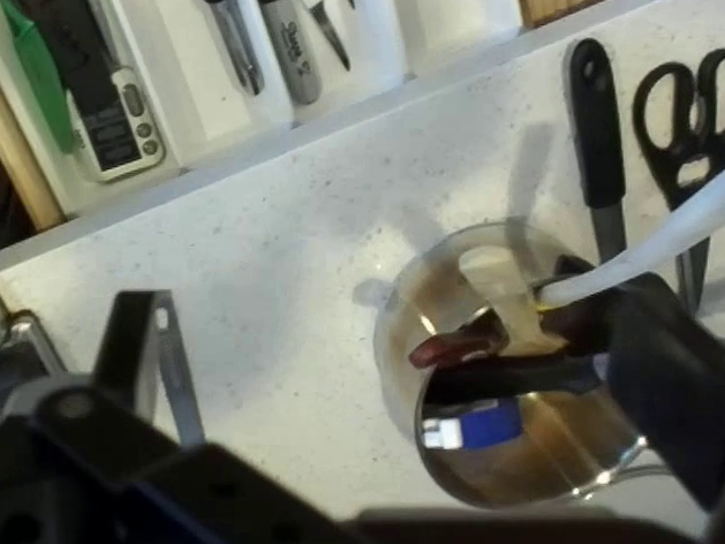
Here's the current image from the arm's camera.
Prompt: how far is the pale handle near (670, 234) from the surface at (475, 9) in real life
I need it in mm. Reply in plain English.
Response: They're about 372 millimetres apart.

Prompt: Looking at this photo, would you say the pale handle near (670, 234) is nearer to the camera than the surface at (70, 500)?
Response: Nope.

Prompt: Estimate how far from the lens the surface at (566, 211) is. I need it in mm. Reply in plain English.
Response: I'd say 619 millimetres.

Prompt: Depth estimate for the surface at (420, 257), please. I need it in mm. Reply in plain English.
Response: Looks like 595 millimetres.

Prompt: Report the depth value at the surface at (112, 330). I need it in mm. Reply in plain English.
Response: 138 millimetres or so.

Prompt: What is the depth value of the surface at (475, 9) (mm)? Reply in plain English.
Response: 686 millimetres or so.

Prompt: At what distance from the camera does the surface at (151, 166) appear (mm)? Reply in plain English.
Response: 645 millimetres or so.

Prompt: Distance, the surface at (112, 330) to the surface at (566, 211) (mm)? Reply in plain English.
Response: Just about 516 millimetres.

